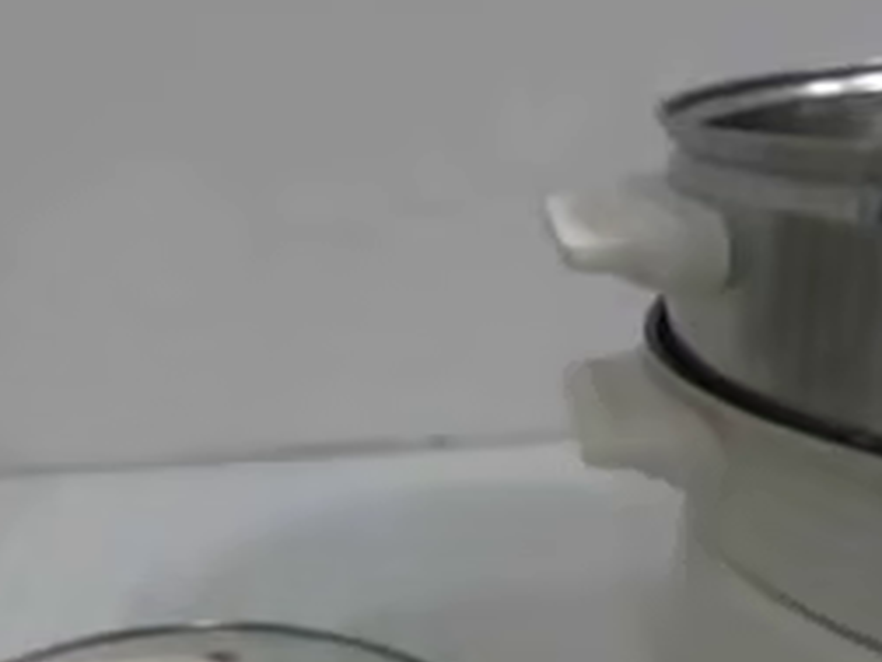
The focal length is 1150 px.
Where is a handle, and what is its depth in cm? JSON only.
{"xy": [649, 236], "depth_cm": 31.8}
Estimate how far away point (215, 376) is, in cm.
68.7
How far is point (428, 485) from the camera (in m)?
0.649
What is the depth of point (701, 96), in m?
0.405
